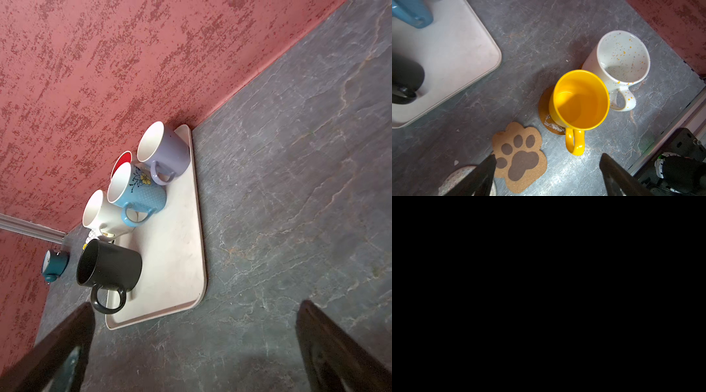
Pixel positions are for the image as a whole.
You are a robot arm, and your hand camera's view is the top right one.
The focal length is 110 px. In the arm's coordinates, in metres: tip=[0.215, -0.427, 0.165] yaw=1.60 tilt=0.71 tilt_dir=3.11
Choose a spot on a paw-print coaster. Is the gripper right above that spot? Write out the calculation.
Paw-print coaster: at (519, 157)
Spot straight below the gripper: (542, 140)
Gap right in the image ≈ -0.048 m
Gap up in the image ≈ -0.032 m
Image right, in the arm's axes = (cos(yaw), sin(yaw)) = (cos(1.60), sin(1.60)) = (-0.029, 1.000)
Image up, in the arm's axes = (-sin(yaw), cos(yaw)) = (-1.000, -0.029)
Move = gap right × image right + gap up × image up = -0.048 × (-0.029, 1.000) + (-0.032) × (-1.000, -0.029) = (0.033, -0.047) m
New position = tip + move = (0.215, -0.427) + (0.033, -0.047) = (0.248, -0.474) m
Length of the move = √(0.033² + (-0.047)²) = 0.057 m
Lined up (within 0.02 m)? 0.057 ≥ 0.02, so no
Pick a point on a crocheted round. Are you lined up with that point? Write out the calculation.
Crocheted round: at (460, 175)
Spot straight below the gripper: (542, 140)
Gap right in the image ≈ -0.161 m
Gap up in the image ≈ -0.058 m
Image right, in the arm's axes = (cos(yaw), sin(yaw)) = (cos(1.60), sin(1.60)) = (-0.029, 1.000)
Image up, in the arm's axes = (-sin(yaw), cos(yaw)) = (-1.000, -0.029)
Move = gap right × image right + gap up × image up = -0.161 × (-0.029, 1.000) + (-0.058) × (-1.000, -0.029) = (0.063, -0.159) m
New position = tip + move = (0.215, -0.427) + (0.063, -0.159) = (0.278, -0.586) m
Length of the move = √(0.063² + (-0.159)²) = 0.171 m
Lined up (within 0.02 m)? 0.171 ≥ 0.02, so no
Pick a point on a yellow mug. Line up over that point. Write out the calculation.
Yellow mug: at (579, 100)
Spot straight below the gripper: (542, 140)
Gap right in the image ≈ 0.077 m
Gap up in the image ≈ 0.079 m
Image right, in the arm's axes = (cos(yaw), sin(yaw)) = (cos(1.60), sin(1.60)) = (-0.029, 1.000)
Image up, in the arm's axes = (-sin(yaw), cos(yaw)) = (-1.000, -0.029)
Move = gap right × image right + gap up × image up = 0.077 × (-0.029, 1.000) + 0.079 × (-1.000, -0.029) = (-0.081, 0.075) m
New position = tip + move = (0.215, -0.427) + (-0.081, 0.075) = (0.134, -0.352) m
Length of the move = √((-0.081)² + 0.075²) = 0.110 m
Lined up before moving (within 0.02 m)? 0.110 ≥ 0.02, so no
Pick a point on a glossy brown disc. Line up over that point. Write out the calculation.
Glossy brown disc: at (545, 105)
Spot straight below the gripper: (542, 140)
Gap right in the image ≈ 0.005 m
Gap up in the image ≈ 0.071 m
Image right, in the arm's axes = (cos(yaw), sin(yaw)) = (cos(1.60), sin(1.60)) = (-0.029, 1.000)
Image up, in the arm's axes = (-sin(yaw), cos(yaw)) = (-1.000, -0.029)
Move = gap right × image right + gap up × image up = 0.005 × (-0.029, 1.000) + 0.071 × (-1.000, -0.029) = (-0.071, 0.003) m
New position = tip + move = (0.215, -0.427) + (-0.071, 0.003) = (0.144, -0.424) m
Length of the move = √((-0.071)² + 0.003²) = 0.071 m
Lined up before moving (within 0.02 m)? 0.071 ≥ 0.02, so no
